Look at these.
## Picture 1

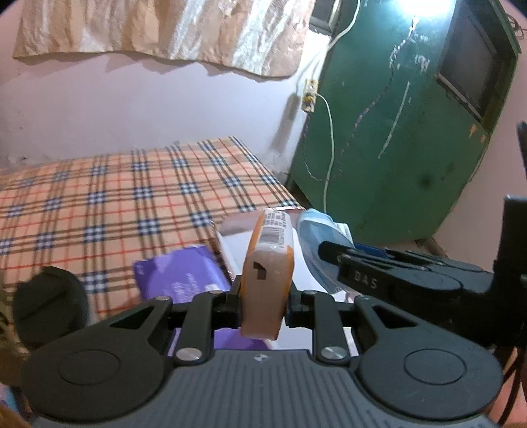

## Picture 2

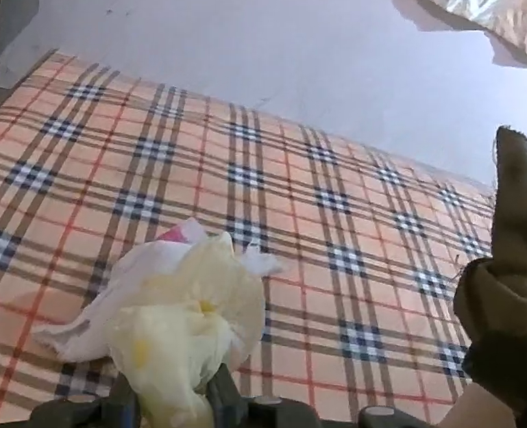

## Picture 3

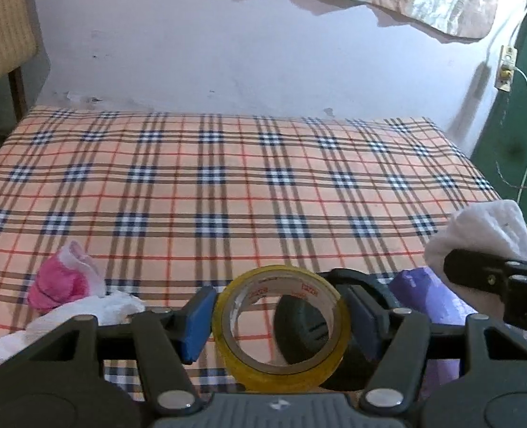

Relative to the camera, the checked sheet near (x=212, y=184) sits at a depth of 47.5 centimeters.
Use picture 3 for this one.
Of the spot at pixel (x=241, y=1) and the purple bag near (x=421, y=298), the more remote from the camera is the spot at pixel (x=241, y=1).
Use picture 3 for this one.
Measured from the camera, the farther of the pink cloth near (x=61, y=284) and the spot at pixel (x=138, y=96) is the spot at pixel (x=138, y=96).
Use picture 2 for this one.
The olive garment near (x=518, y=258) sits 18.9 centimeters from the camera.
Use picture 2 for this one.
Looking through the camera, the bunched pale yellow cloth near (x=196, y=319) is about 14.1 centimeters away.
